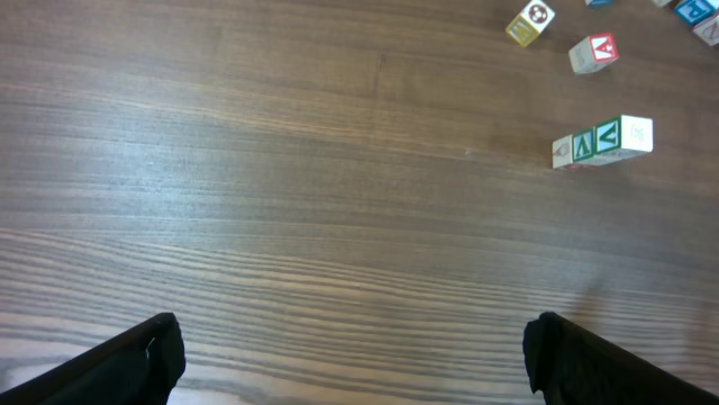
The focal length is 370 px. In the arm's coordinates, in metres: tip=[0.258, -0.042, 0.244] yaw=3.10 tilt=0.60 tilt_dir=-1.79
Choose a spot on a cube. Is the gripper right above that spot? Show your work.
Cube: pixel (595, 52)
Where the gripper would land: (325, 273)
Error right in the image ≈ 0.280 m
Error up in the image ≈ 0.234 m
Image right, in the arm's axes = (cos(yaw), sin(yaw)) = (cos(3.10), sin(3.10)) = (-0.999, 0.042)
Image up, in the arm's axes = (-sin(yaw), cos(yaw)) = (-0.042, -0.999)
Move = error right · image right + error up · image up = 0.280 · (-0.999, 0.042) + 0.234 · (-0.042, -0.999) = (-0.290, -0.222) m
Goal = tip + move = (0.258, -0.042) + (-0.290, -0.222) = (-0.032, -0.264) m
Distance to move = √((-0.290)² + (-0.222)²) = 0.365 m
Lined up (within 0.02 m)? 0.365 ≥ 0.02, so no
